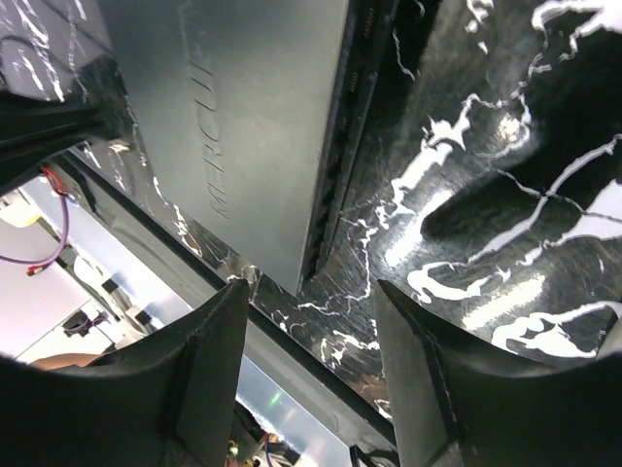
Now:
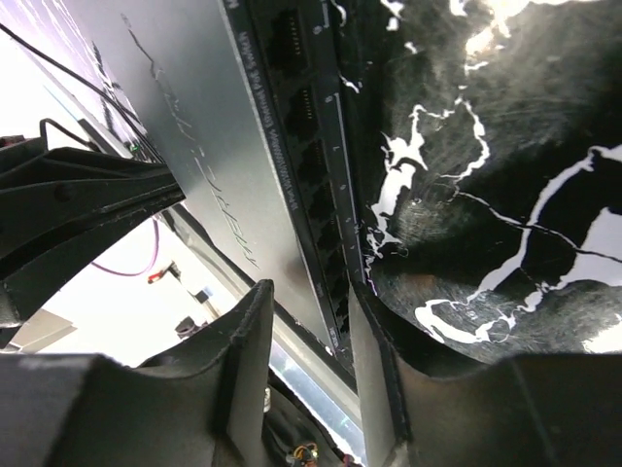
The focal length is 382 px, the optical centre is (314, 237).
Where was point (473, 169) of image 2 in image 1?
[510, 149]
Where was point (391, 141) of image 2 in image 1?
[434, 123]
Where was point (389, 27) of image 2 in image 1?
[467, 28]
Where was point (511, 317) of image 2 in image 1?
[507, 272]
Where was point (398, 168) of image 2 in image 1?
[435, 147]
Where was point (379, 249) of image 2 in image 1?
[386, 220]
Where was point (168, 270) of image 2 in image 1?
[55, 261]
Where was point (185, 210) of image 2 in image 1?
[114, 188]
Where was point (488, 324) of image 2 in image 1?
[482, 280]
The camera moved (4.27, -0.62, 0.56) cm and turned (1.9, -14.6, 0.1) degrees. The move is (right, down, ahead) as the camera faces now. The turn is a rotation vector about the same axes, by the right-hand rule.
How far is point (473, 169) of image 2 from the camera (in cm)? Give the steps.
Same point in image 1: (510, 149)
Lens distortion: small
Without the rotation = (510, 149) rotated by (-1.9, 14.6, -0.1) degrees = (652, 146)
Shift in x = 652 − 473 = 179 px
Pixels from centre = 652 − 314 = 338 px
Depth = (focal length × move right − pixels from centre × move ahead) ÷ shift = (382 × 4.27 − 338 × 0.56) ÷ 179 = (1631.14 − 189.28) ÷ 179 = 1441.86 ÷ 179 = 8.1 cm
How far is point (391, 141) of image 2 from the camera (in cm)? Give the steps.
Same point in image 1: (434, 123)
Lens distortion: small
Without the rotation = (434, 123) rotated by (-1.9, 14.6, -0.1) degrees = (551, 123)
Shift in x = 551 − 391 = 160 px
Pixels from centre = 551 − 314 = 237 px
Depth = (focal length × move right − pixels from centre × move ahead) ÷ shift = (382 × 4.27 − 237 × 0.56) ÷ 160 = (1631.14 − 132.72) ÷ 160 = 1498.42 ÷ 160 = 9.4 cm
